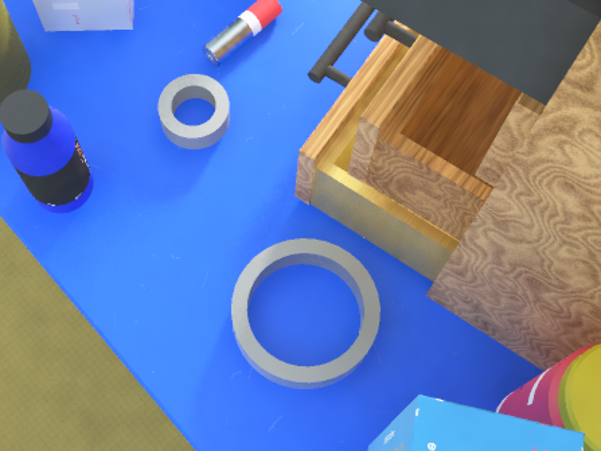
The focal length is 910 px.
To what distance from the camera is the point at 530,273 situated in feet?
1.64

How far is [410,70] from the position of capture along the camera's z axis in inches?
19.29

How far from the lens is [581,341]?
532mm

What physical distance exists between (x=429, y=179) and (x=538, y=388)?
126 mm

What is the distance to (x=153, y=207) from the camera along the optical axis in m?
0.64

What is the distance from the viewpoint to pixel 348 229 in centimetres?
63.6

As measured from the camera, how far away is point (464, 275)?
0.55m

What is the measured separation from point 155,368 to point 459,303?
20.3 cm

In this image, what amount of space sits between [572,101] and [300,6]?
377 millimetres

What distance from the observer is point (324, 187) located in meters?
0.60

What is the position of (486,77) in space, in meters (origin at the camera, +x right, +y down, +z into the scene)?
(0.114, -0.091, 0.575)

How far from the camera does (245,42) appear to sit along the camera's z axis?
0.67 m

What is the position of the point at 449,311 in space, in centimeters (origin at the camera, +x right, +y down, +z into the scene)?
(10.0, 5.8, 61.9)

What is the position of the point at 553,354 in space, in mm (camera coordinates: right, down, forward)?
(155, 80, 574)

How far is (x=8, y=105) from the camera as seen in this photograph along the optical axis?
0.53m
